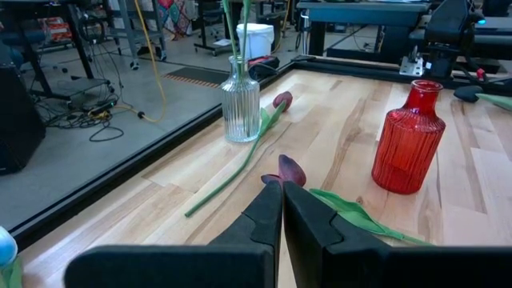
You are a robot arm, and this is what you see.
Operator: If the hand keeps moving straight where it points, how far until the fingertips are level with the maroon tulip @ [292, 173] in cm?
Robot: 17.4 cm.
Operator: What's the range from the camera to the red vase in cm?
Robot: 27.5 cm.
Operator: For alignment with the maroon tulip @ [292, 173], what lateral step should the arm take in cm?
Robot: Right 2.9 cm.
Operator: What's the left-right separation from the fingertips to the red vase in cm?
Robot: Right 15.5 cm.
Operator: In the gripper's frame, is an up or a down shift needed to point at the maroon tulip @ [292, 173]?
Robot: Down.
